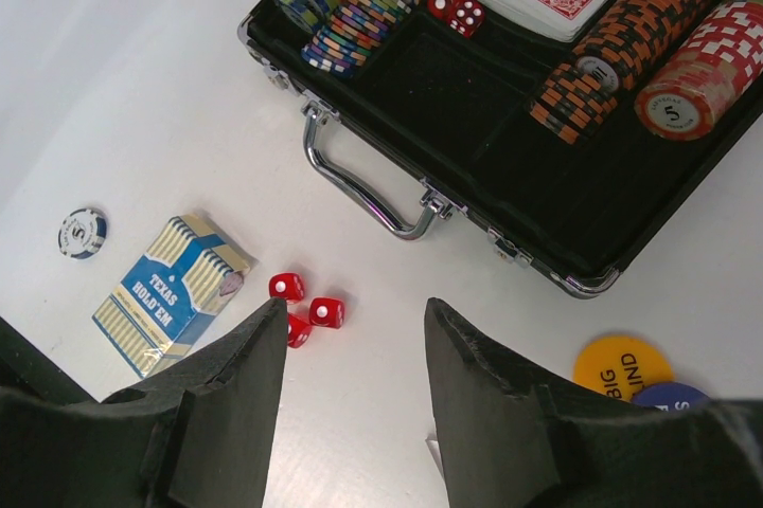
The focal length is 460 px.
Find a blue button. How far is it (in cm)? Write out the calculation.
Position in the image: (673, 395)
Opposite edges: (635, 396), (707, 396)
Span in the image = 707 - 635 = 72 px
Physical span ~ 3.4 cm
Distance = focal length * physical span / span in the image = 460 * 3.4 / 72 = 21.7 cm
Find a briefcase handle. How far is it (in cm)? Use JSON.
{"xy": [364, 197], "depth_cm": 30.1}
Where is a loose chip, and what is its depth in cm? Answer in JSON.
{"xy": [83, 233], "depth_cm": 35.7}
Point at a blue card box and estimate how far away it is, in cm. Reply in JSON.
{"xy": [173, 290], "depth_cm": 30.4}
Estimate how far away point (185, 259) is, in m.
0.307
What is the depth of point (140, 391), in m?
0.076
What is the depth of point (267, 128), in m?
0.343
